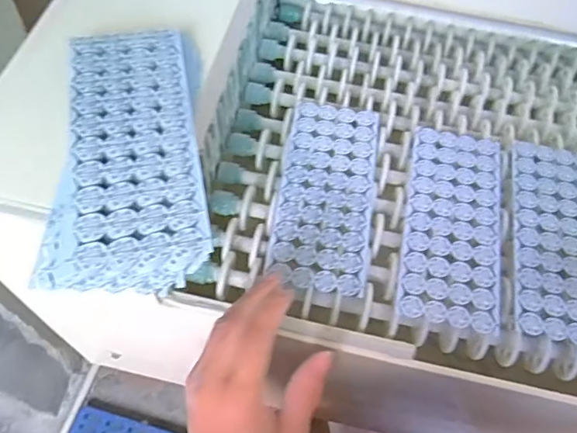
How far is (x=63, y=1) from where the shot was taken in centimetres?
43.3

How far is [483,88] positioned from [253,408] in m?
0.426

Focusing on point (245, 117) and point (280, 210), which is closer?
point (280, 210)

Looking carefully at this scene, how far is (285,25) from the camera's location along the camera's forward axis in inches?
23.81

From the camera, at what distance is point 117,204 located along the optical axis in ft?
1.039

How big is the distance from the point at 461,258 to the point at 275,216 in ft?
0.532

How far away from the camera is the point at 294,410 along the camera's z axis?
1.021 feet

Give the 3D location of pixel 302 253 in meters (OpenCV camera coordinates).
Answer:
(0.012, 0.031, 0.425)

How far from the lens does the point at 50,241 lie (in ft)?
1.038

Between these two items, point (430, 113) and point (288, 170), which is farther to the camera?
point (430, 113)

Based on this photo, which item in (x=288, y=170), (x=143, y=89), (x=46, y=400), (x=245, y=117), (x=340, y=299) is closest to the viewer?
(x=143, y=89)

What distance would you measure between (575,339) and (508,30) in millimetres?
393

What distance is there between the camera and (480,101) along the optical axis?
0.550 m

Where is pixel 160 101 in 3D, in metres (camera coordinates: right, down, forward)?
(-0.091, -0.082, 0.362)

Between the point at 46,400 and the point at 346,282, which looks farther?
the point at 46,400

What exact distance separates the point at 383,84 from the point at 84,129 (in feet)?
1.124

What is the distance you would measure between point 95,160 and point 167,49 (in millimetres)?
112

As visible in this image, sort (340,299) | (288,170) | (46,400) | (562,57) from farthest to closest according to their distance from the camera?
(46,400)
(562,57)
(288,170)
(340,299)

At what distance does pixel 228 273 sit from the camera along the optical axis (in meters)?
0.422

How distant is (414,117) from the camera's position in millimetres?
531

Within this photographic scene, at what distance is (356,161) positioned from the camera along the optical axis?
0.478 m

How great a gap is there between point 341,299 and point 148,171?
0.598 ft

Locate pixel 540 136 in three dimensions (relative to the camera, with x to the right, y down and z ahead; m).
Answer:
(0.255, -0.081, 0.516)
